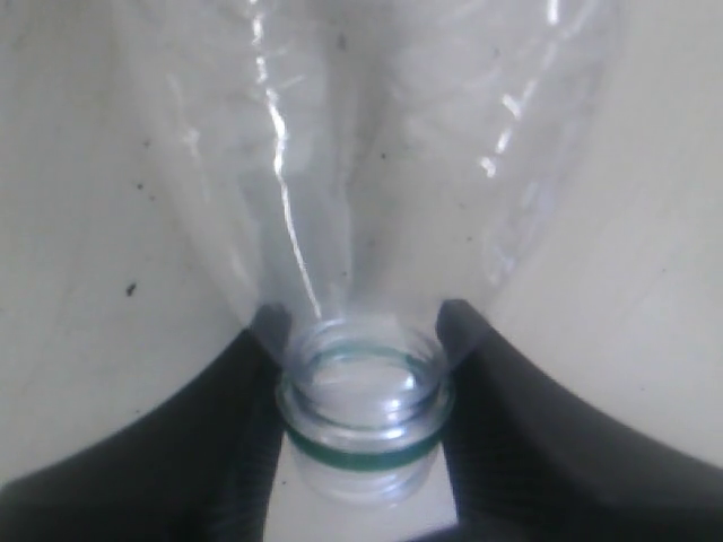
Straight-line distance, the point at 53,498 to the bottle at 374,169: 81 mm.
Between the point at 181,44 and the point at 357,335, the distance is 68 mm.
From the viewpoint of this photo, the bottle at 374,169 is 118 mm away.
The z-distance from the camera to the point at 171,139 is 107 mm.
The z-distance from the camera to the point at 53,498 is 57 mm.
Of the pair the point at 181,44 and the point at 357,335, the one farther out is the point at 357,335.
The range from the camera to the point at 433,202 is 124 mm.
